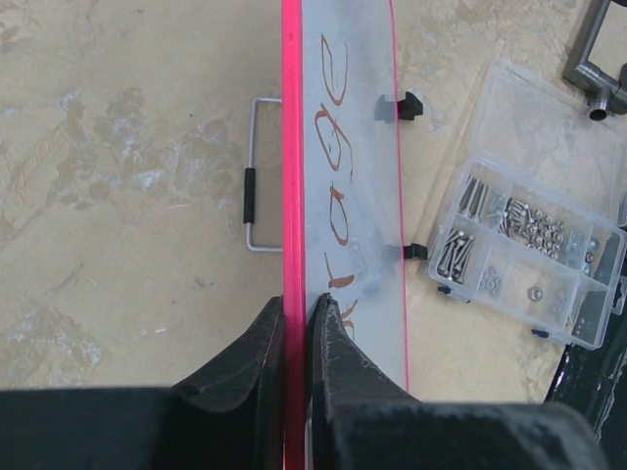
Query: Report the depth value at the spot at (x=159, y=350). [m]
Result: 0.375 metres.
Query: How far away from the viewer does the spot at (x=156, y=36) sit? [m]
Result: 0.413 metres.
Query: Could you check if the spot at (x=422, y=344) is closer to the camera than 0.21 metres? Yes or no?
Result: No.
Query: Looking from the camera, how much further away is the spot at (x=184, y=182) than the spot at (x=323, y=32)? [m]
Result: 0.240 metres.
